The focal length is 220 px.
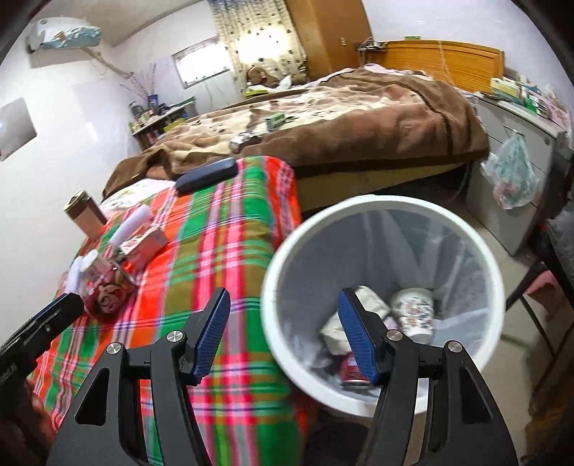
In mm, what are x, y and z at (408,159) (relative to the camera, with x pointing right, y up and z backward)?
(425, 265, -618)

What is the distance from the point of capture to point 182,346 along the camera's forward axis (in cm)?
7.0

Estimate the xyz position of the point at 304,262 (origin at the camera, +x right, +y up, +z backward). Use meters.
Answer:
(0.027, -0.027, -0.247)

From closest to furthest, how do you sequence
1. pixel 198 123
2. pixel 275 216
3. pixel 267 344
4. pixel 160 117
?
pixel 267 344 → pixel 275 216 → pixel 198 123 → pixel 160 117

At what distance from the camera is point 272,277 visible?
0.213 meters

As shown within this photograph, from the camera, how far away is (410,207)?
23.3 centimetres

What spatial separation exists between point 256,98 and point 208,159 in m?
1.161

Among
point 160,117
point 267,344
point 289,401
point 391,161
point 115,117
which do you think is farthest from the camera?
point 160,117

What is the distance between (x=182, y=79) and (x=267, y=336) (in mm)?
2901

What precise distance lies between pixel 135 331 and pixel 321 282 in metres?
0.240

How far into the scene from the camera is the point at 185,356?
2.66 inches

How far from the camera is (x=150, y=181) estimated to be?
801 millimetres

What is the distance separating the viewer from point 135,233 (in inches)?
12.05

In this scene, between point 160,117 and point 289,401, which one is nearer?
point 289,401

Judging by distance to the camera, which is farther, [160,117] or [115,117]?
[160,117]

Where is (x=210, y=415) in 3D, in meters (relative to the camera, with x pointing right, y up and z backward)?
(-0.057, -0.142, -0.128)

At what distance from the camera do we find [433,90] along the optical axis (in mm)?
625

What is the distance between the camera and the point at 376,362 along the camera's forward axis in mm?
64

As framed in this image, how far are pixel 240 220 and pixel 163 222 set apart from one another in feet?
0.591

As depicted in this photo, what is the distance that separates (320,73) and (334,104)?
1347mm

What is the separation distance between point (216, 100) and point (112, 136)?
1295mm

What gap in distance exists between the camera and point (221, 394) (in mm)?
142
